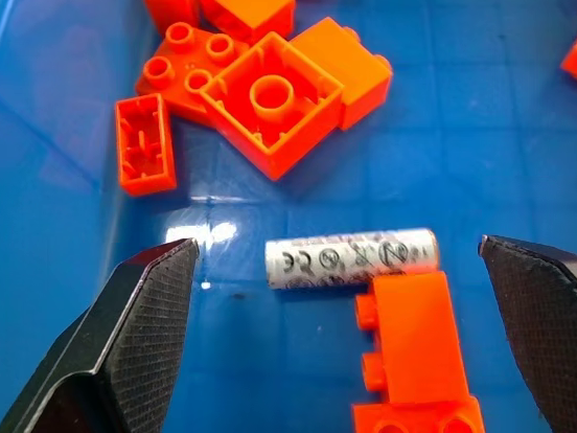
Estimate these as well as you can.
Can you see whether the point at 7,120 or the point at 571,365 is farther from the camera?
the point at 7,120

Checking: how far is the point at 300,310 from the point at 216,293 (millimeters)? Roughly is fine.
27 millimeters

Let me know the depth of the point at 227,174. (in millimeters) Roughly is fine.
145 millimeters

